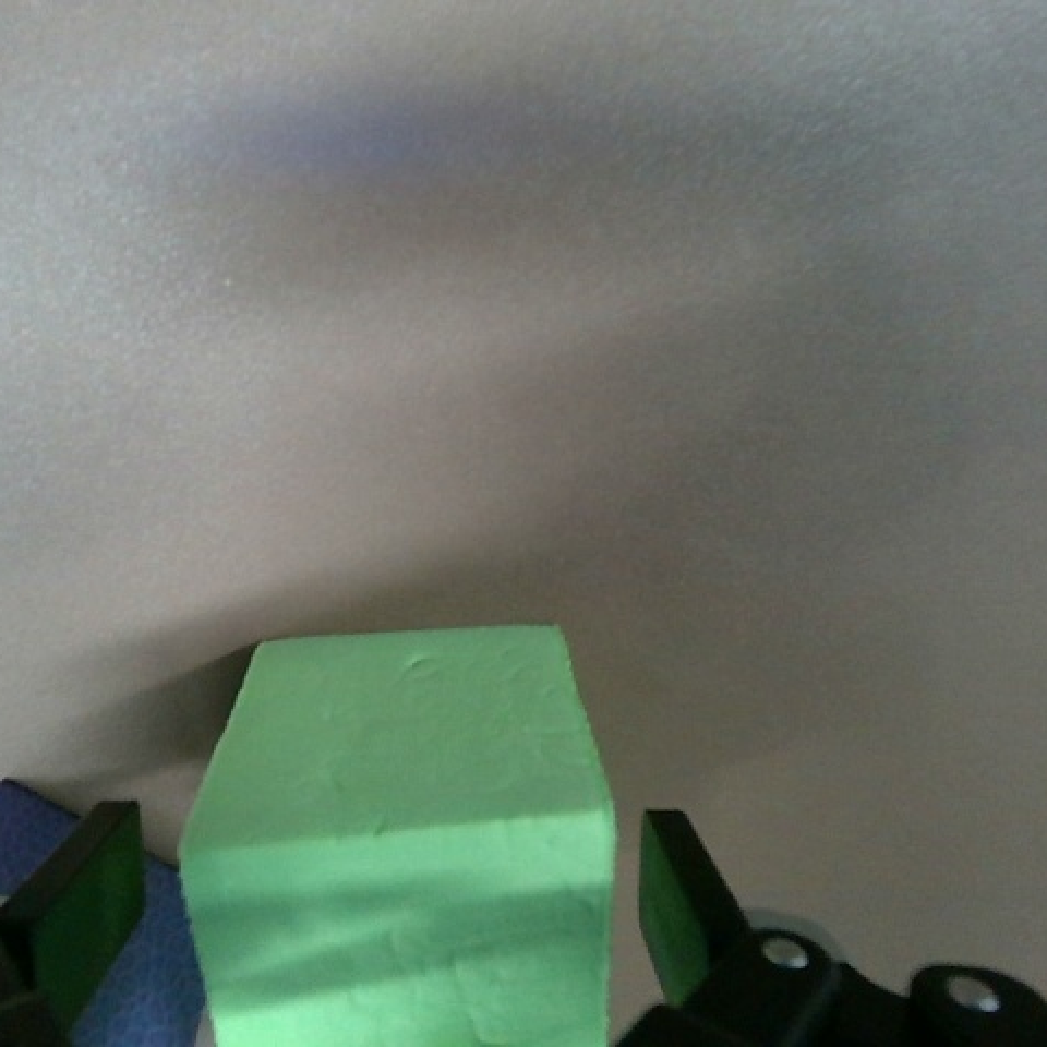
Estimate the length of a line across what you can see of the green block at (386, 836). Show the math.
Actual span ≈ 5.8 cm
Edge pixels: (184, 836), (614, 836)
Span in pixels = 614 − 184 = 430 px
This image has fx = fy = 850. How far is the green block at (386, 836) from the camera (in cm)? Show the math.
Depth = focal length × actual span ÷ span in pixels = 850 × 5.8 ÷ 430 = 11.5 cm
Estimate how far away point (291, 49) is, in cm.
13.2
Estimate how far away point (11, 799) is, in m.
0.173
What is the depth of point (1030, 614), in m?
0.172
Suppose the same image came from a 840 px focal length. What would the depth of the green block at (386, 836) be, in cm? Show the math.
Depth = focal length × actual span ÷ span in pixels = 840 × 5.8 ÷ 430 = 11.3 cm
